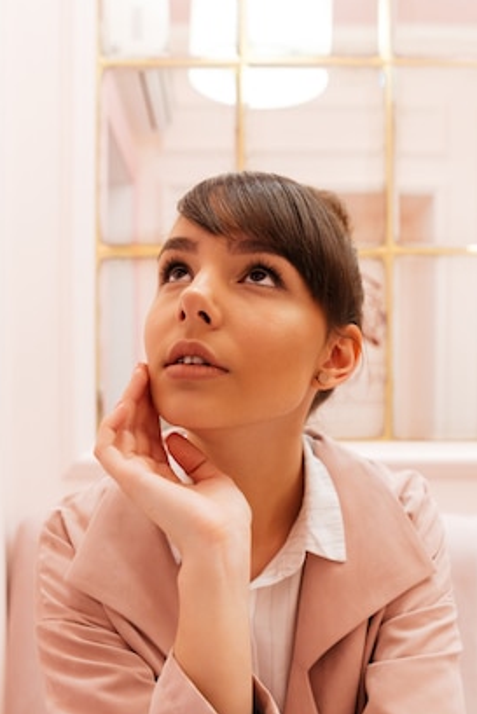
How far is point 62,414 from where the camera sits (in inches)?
67.0

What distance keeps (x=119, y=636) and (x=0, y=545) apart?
69cm

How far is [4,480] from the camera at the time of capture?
160cm

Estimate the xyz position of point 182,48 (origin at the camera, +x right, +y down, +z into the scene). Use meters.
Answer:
(-0.12, -0.67, 1.87)

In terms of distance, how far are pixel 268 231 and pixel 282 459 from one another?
11.3 inches

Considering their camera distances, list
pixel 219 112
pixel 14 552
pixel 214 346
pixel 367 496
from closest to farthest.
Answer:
pixel 214 346, pixel 367 496, pixel 14 552, pixel 219 112

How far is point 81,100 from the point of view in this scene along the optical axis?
1.79 metres

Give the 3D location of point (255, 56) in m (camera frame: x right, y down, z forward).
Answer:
(0.04, -0.65, 1.86)

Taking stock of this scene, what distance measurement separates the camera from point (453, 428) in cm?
184

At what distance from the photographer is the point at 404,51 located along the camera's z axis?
6.16 feet

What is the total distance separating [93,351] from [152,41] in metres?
0.69

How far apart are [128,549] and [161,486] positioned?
0.12m

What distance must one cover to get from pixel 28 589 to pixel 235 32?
1.25 metres

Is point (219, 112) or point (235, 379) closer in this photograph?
point (235, 379)

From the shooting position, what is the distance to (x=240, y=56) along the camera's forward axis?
6.10 feet

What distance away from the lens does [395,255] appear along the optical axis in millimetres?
1852

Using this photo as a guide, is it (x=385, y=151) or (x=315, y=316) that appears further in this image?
(x=385, y=151)

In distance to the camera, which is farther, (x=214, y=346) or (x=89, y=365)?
(x=89, y=365)

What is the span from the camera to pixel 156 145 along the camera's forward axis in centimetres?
186

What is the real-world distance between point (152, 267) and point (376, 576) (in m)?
1.06

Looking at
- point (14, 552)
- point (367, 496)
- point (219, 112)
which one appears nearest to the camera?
point (367, 496)

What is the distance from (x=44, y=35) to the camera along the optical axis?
69.4 inches

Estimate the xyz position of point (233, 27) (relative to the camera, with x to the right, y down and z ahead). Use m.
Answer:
(-0.01, -0.71, 1.87)
